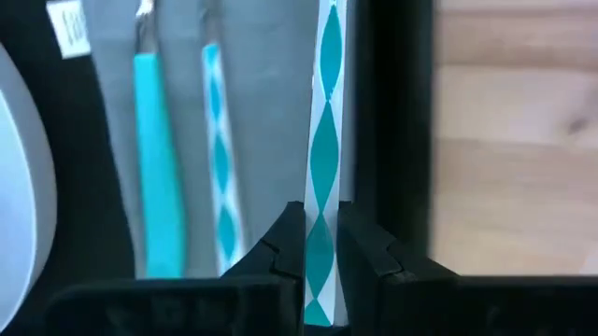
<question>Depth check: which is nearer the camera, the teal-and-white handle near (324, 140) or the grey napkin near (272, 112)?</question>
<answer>The teal-and-white handle is nearer the lens.</answer>
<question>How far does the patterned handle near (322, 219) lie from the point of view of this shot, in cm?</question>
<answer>The patterned handle near (322, 219) sits about 9.7 cm away.</answer>
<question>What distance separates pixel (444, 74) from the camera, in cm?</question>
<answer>13.1 cm from the camera.</answer>
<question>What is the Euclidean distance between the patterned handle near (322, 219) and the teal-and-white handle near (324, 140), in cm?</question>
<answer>That's roughly 2.5 cm.</answer>
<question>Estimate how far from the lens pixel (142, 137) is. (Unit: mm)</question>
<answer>144 mm, roughly.</answer>
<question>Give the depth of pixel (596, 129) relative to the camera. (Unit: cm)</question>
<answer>It's roughly 13.1 cm from the lens.</answer>
